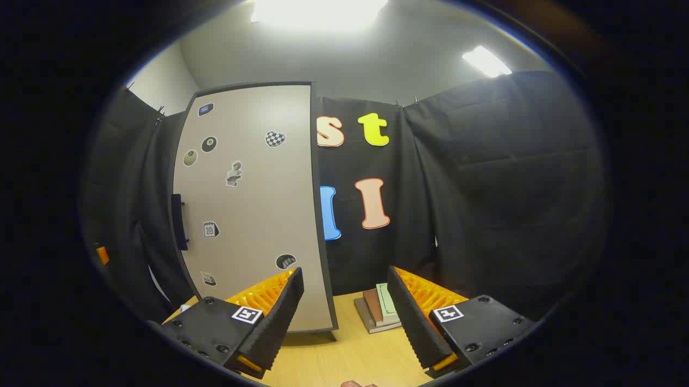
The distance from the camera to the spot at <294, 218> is 36.9 cm.
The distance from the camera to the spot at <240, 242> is 32.8 cm.
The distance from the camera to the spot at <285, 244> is 35.9 cm.
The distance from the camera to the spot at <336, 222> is 107.9 cm.
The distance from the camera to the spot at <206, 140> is 31.2 cm.
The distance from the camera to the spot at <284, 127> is 37.6 cm.
